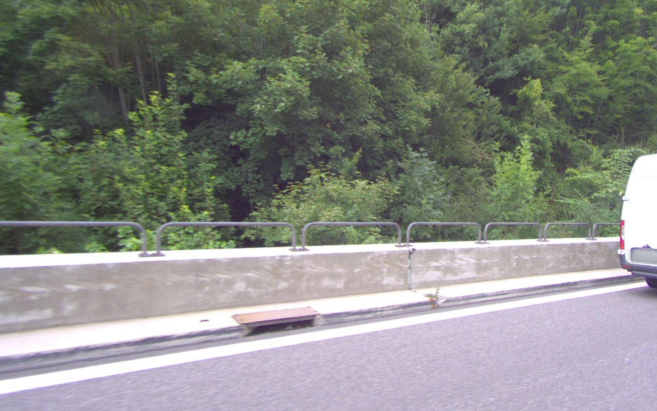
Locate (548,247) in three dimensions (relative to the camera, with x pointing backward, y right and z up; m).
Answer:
(-8.76, 4.98, -0.90)

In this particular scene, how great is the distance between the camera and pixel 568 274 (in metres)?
8.34

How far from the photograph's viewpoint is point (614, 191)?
6.61 meters

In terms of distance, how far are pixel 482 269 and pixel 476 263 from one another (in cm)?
24

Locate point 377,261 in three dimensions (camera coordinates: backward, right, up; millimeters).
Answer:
(-6403, 803, -874)

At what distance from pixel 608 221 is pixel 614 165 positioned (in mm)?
922

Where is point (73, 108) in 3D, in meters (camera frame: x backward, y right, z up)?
(-11.29, -7.14, 2.60)

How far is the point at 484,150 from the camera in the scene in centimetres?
2165

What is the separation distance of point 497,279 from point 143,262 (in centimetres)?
615

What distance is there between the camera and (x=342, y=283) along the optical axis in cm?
611

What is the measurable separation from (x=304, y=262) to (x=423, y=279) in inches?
93.0

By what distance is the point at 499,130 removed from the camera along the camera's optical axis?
23.2 m

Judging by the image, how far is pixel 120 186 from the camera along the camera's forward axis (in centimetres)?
1037

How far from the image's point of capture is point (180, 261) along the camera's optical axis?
4946 mm

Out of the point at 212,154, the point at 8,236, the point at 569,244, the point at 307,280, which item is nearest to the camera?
the point at 307,280

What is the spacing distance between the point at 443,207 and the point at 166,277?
12.1 m

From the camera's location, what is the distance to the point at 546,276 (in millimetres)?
7979

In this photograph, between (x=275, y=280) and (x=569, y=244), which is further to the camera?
(x=569, y=244)

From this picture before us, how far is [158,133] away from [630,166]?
429 inches

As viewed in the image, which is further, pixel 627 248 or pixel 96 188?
pixel 96 188

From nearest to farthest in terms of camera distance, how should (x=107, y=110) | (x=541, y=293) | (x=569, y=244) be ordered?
(x=541, y=293) < (x=569, y=244) < (x=107, y=110)

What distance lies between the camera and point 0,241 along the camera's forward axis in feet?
26.2

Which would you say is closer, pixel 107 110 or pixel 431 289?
pixel 431 289
